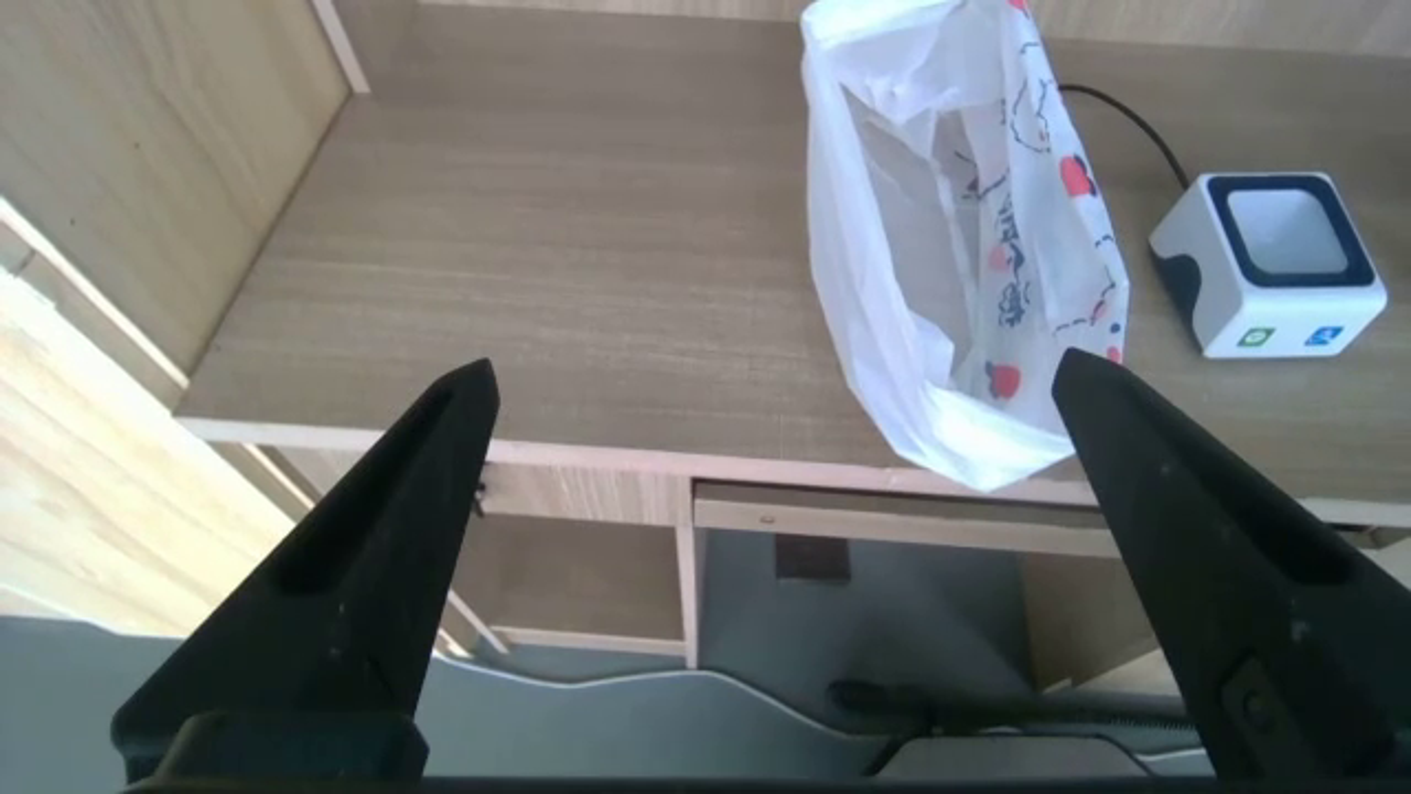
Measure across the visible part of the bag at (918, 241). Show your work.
Physical size ≈ 16.9 cm
Edge pixels: (814, 272), (1097, 188)
Apparent size = √((1097 − 814)² + (272 − 188)²) = 295 px
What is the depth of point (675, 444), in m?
0.432
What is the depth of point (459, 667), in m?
1.030
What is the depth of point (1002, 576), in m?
1.111
